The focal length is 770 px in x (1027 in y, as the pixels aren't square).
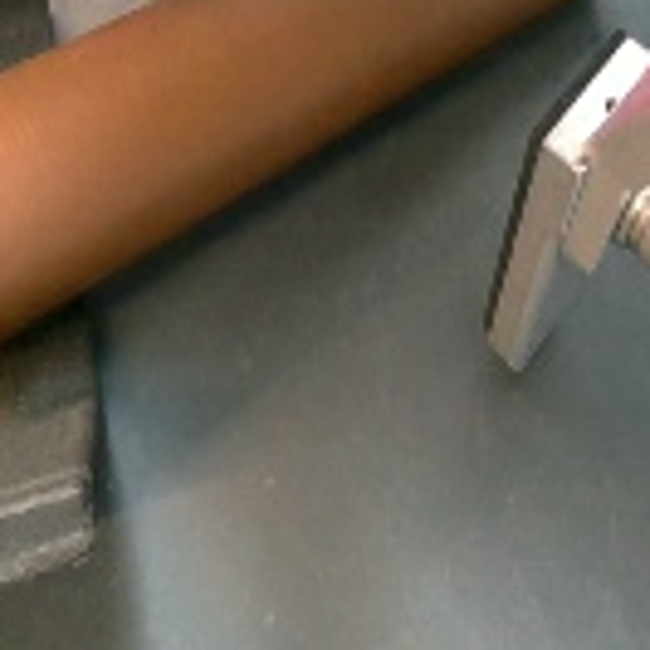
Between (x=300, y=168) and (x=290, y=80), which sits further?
(x=300, y=168)

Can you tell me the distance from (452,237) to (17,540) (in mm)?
92

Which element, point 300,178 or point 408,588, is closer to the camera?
point 408,588

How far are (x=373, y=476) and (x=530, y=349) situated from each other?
31 millimetres

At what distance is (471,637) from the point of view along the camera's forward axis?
11.7 centimetres

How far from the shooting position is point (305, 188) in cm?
14.8

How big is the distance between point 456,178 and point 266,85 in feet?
0.154

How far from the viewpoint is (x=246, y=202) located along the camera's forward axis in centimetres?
14.6

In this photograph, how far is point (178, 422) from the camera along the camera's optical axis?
12.7cm

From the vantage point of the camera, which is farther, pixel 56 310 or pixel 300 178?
pixel 300 178

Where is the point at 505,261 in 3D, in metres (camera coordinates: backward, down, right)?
(-0.126, -0.008, 0.030)

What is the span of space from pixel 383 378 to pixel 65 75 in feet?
0.210

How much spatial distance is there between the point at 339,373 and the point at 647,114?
58mm

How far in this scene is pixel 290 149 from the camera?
13.0cm

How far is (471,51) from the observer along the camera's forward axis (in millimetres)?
150

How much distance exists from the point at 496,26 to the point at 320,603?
0.293 ft

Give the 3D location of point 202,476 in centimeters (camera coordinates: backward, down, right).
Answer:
(-12.3, 1.8, -2.0)

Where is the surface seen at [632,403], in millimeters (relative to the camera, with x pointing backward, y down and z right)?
(-135, 10, 54)

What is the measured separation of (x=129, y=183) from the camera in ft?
0.372

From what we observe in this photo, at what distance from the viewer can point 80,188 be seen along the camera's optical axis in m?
0.110

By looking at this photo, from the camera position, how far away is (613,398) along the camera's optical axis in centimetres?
13.5
